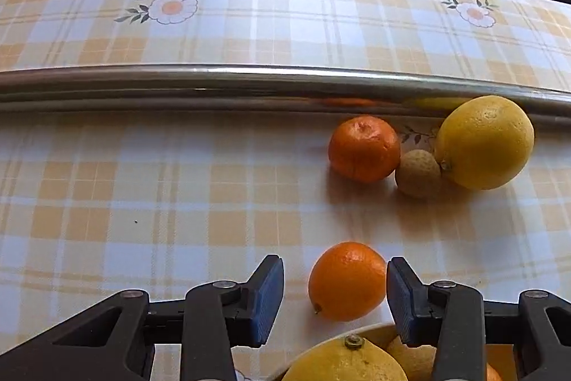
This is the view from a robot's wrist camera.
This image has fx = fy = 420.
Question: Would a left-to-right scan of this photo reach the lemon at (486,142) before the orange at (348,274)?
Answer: No.

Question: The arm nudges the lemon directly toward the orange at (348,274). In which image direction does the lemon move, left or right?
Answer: Left.

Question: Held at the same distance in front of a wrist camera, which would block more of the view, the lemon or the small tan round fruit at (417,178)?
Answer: The lemon.

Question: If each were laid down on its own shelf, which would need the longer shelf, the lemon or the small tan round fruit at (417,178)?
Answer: The lemon.

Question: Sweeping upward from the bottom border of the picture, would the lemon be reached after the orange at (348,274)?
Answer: Yes.

